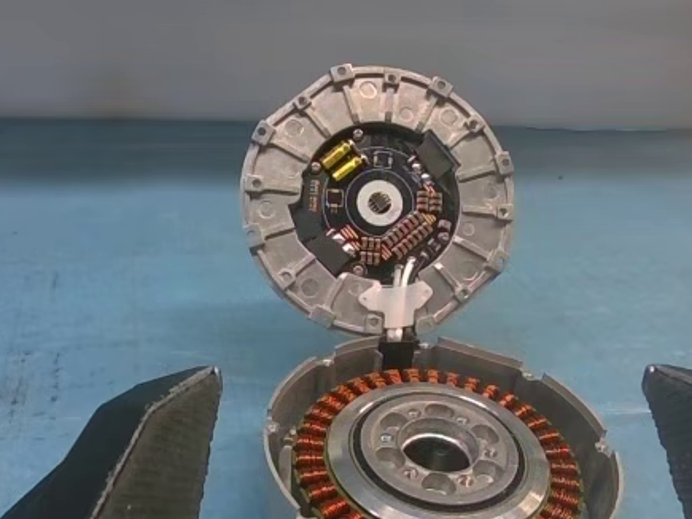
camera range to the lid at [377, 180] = 8.2 in
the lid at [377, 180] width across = 3.4 in
